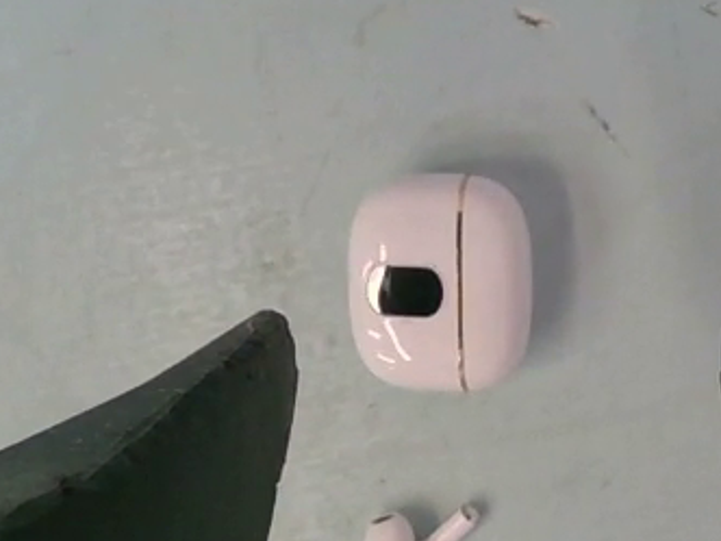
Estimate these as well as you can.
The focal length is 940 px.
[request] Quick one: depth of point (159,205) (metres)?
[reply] 0.265
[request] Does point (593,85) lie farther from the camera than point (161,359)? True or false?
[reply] false
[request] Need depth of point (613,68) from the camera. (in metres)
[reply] 0.223
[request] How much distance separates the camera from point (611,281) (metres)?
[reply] 0.232
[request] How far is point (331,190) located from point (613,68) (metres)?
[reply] 0.080
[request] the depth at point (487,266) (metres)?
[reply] 0.218
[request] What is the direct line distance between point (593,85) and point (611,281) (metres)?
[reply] 0.050
